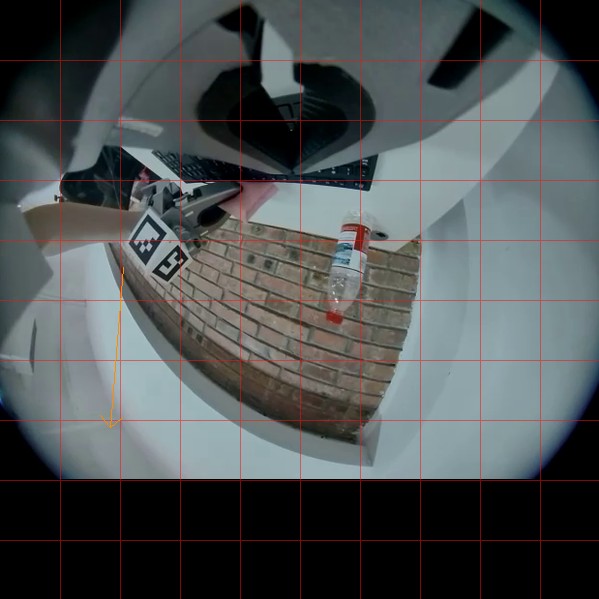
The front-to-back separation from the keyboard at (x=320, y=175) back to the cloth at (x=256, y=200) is 3.5 cm.
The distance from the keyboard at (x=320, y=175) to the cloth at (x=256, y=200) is 10.8 cm.
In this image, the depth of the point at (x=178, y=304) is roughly 55.7 cm.
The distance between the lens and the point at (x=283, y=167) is 9.8 cm.
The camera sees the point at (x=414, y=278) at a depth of 39.1 cm.
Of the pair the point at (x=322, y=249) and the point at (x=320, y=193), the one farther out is the point at (x=322, y=249).
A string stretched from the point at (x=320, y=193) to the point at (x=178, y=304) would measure 81.2 cm.
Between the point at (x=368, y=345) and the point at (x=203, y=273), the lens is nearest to the point at (x=368, y=345).
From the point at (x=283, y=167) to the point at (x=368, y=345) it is 51.1 cm.
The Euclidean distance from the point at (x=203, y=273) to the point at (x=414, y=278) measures 82.5 cm.
